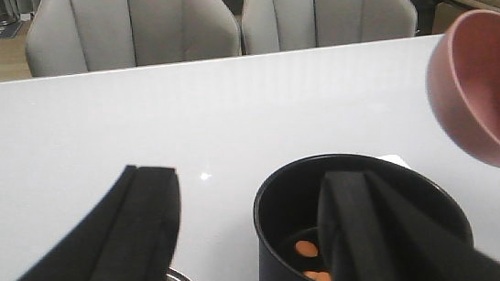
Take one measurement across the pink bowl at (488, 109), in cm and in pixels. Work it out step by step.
Physical span ≈ 12.3 cm
Edge pixels: (484, 10), (484, 161)
Span in the image = 161 - 10 = 151 px
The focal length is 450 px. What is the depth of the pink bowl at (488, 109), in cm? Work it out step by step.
Depth = focal length · physical span / span in the image = 450 · 12.3 / 151 = 36.7 cm
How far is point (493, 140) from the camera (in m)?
0.313
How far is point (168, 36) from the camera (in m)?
1.137
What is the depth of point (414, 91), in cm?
77.1
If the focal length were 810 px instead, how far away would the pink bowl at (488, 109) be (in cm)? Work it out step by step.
Depth = focal length · physical span / span in the image = 810 · 12.3 / 151 = 66.0 cm
